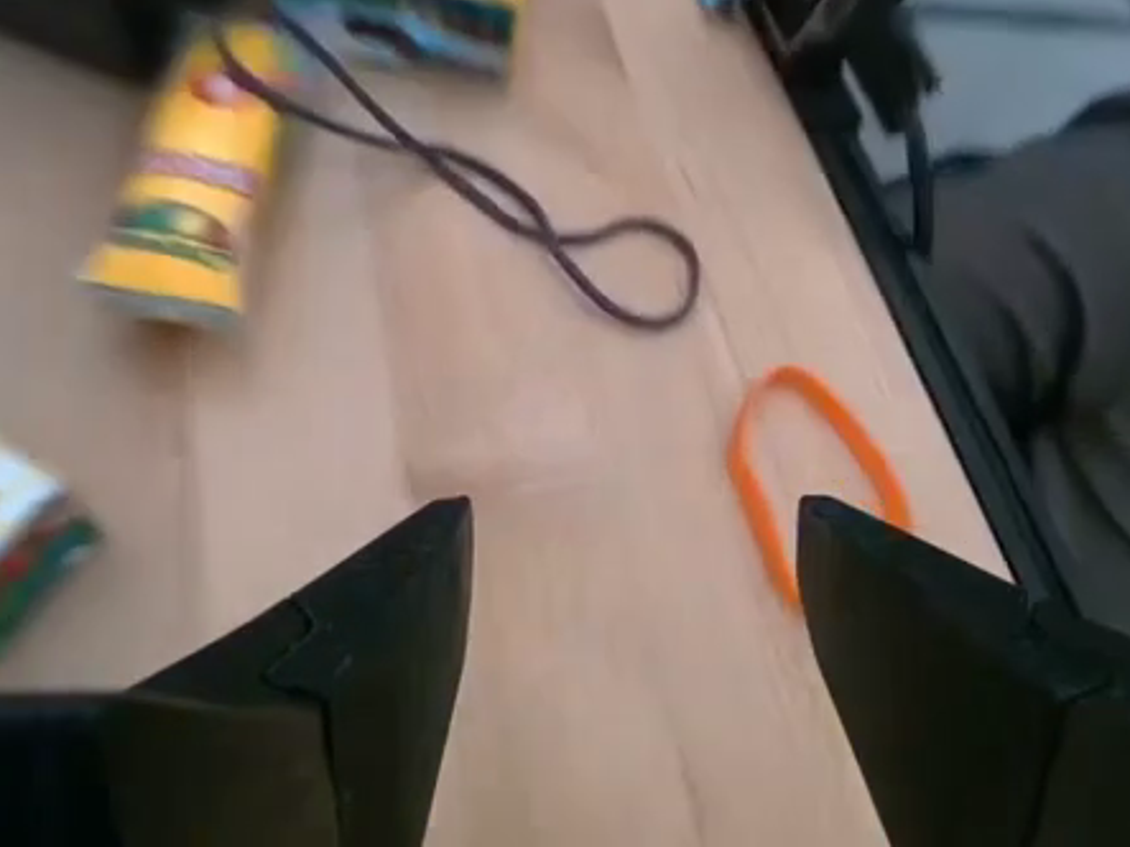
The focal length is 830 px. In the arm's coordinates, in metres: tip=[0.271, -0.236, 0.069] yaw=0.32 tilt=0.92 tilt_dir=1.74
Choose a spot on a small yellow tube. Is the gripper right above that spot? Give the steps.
Small yellow tube: pixel (190, 195)
Where the gripper would land: (538, 682)
Gap right in the image ≈ -0.087 m
Gap up in the image ≈ 0.094 m
Image right, in the arm's axes = (cos(yaw), sin(yaw)) = (cos(0.32), sin(0.32)) = (0.949, 0.315)
Image up, in the arm's axes = (-sin(yaw), cos(yaw)) = (-0.315, 0.949)
Move = gap right · image right + gap up · image up = -0.087 · (0.949, 0.315) + 0.094 · (-0.315, 0.949) = (-0.112, 0.062) m
New position = tip + move = (0.271, -0.236) + (-0.112, 0.062) = (0.159, -0.174) m
Distance to move = √((-0.112)² + 0.062²) = 0.128 m
Lined up (within 0.02 m)? 0.128 ≥ 0.02, so no
